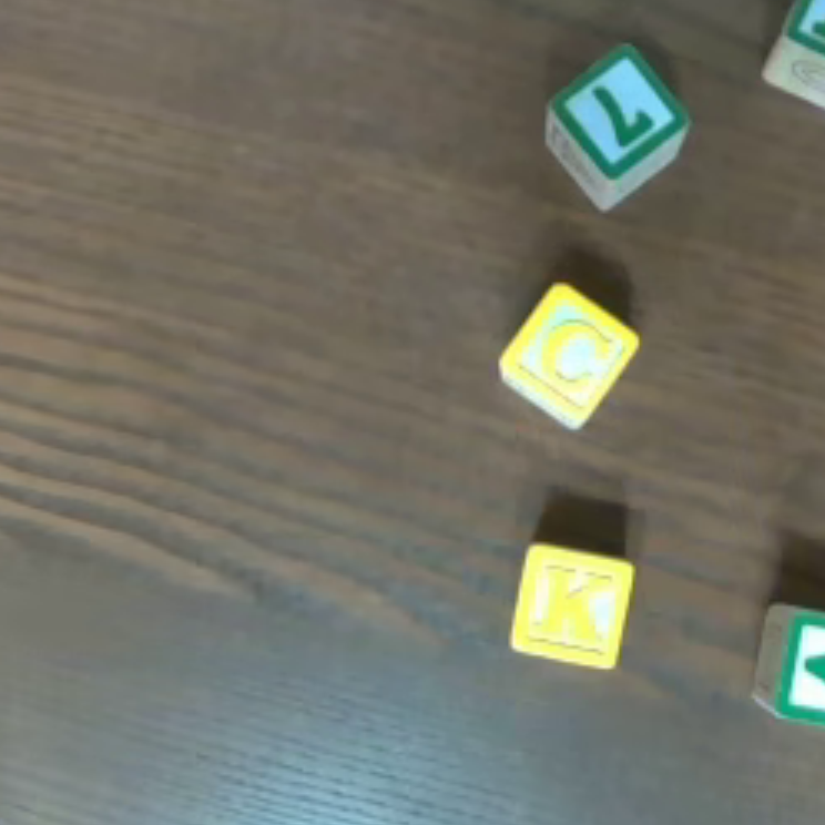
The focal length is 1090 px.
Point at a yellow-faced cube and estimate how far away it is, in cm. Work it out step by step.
Pixel: (577, 583)
Opposite edges: (561, 661), (582, 554)
Size in the image = sqrt((582 - 561)^2 + (661 - 554)^2) = 109 px
Physical size ≈ 3.1 cm
Depth = focal length * physical size / size in the image = 1090 * 3.1 / 109 = 31.0 cm
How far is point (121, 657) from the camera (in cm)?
33.2
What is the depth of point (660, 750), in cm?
33.2
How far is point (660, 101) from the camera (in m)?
0.305
